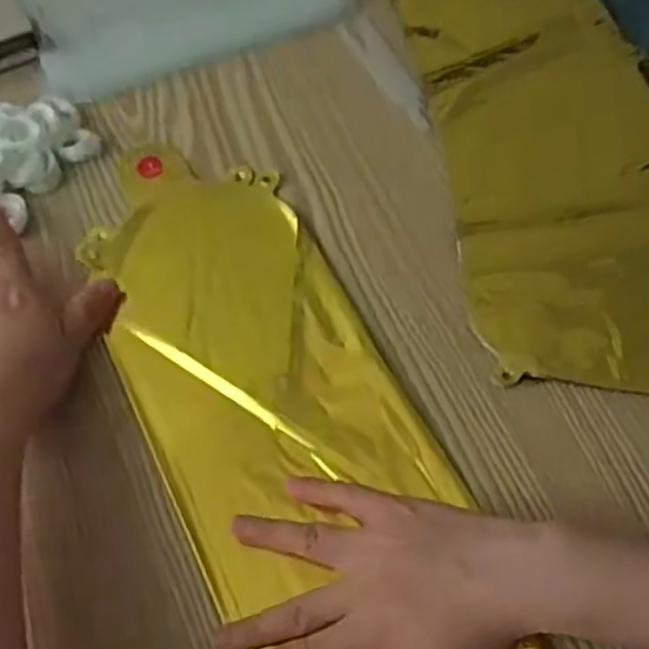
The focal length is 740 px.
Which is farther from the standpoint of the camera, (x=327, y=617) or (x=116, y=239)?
(x=116, y=239)

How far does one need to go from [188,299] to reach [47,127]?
0.146 meters

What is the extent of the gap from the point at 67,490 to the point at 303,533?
0.130m

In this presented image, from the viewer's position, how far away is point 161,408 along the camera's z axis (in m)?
0.418

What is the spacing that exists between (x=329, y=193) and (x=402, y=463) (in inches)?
7.18

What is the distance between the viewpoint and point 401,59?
524mm

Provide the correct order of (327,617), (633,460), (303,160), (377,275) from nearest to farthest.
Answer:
(327,617), (633,460), (377,275), (303,160)

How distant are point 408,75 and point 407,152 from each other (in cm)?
6.2

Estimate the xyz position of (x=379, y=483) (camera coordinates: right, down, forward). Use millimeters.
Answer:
(29, 84, 385)

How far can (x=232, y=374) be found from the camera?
16.73 inches

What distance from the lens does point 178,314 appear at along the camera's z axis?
1.463ft

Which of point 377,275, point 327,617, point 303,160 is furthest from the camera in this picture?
point 303,160

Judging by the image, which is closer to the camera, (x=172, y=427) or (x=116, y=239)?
(x=172, y=427)

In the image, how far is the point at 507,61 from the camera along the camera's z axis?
0.511m

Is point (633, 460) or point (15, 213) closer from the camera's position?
point (633, 460)

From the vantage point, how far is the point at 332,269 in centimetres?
44.8

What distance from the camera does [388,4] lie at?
558 mm

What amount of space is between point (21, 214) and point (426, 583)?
328mm

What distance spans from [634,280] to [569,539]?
0.172 meters

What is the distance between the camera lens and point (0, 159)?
477 millimetres

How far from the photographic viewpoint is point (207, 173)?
0.491 metres

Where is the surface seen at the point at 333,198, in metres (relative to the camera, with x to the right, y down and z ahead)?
(0.007, -0.078, 0.477)

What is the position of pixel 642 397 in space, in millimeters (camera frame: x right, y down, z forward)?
(180, 41, 401)
